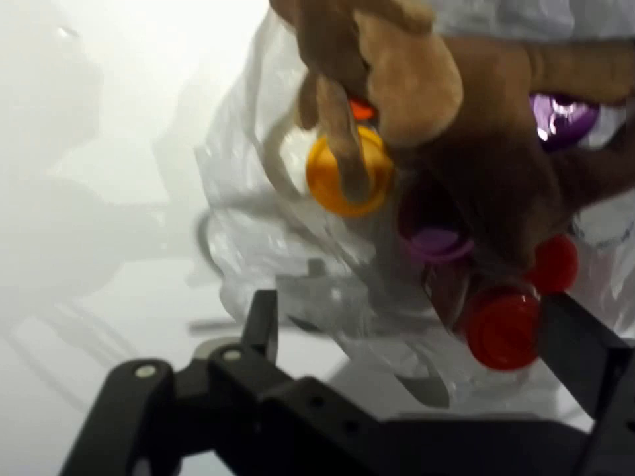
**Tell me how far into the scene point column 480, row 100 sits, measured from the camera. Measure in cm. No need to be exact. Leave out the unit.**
19

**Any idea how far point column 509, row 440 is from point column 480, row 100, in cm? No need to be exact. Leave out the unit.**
13

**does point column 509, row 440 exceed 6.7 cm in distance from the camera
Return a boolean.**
true

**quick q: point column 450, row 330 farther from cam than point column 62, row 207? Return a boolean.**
false

